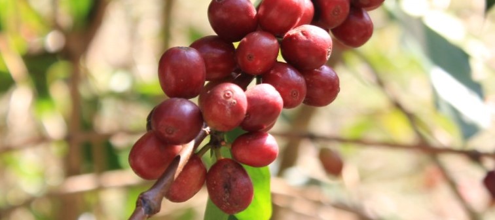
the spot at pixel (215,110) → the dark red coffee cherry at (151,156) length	2.4 cm
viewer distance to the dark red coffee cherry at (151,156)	26.2 cm
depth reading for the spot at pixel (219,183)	26.2 cm
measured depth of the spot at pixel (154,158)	26.2 cm
